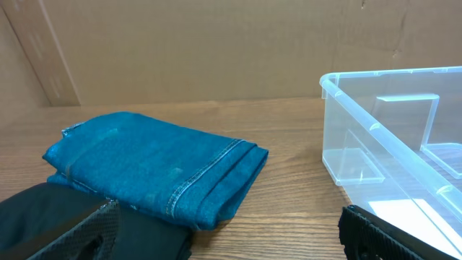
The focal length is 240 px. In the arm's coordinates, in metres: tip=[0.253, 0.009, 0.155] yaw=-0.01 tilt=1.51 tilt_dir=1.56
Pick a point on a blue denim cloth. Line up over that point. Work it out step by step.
Blue denim cloth: pixel (178, 170)
Going straight down, the gripper lands: below the picture
Gap right in the picture ~ -0.073 m
Gap up in the picture ~ 0.171 m
Picture right, in the arm's axes = (cos(yaw), sin(yaw)) = (cos(-0.01), sin(-0.01)) = (1.000, -0.010)
Picture up, in the arm's axes = (-sin(yaw), cos(yaw)) = (0.010, 1.000)
Move = gap right * picture right + gap up * picture up = -0.073 * (1.000, -0.010) + 0.171 * (0.010, 1.000) = (-0.071, 0.172) m
Target = tip + move = (0.253, 0.009) + (-0.071, 0.172) = (0.182, 0.181) m
Length of the move = sqrt((-0.071)**2 + 0.172**2) = 0.186 m
Lined up already (within 0.02 m)? 0.186 >= 0.02, so no
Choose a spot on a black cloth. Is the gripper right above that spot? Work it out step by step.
Black cloth: pixel (45, 206)
Going straight down, the gripper lands: below the picture
Gap right in the picture ~ -0.221 m
Gap up in the picture ~ 0.125 m
Picture right, in the arm's axes = (cos(yaw), sin(yaw)) = (cos(-0.01), sin(-0.01)) = (1.000, -0.010)
Picture up, in the arm's axes = (-sin(yaw), cos(yaw)) = (0.010, 1.000)
Move = gap right * picture right + gap up * picture up = -0.221 * (1.000, -0.010) + 0.125 * (0.010, 1.000) = (-0.220, 0.127) m
Target = tip + move = (0.253, 0.009) + (-0.220, 0.127) = (0.033, 0.136) m
Length of the move = sqrt((-0.220)**2 + 0.127**2) = 0.254 m
Lined up (within 0.02 m)? 0.254 >= 0.02, so no
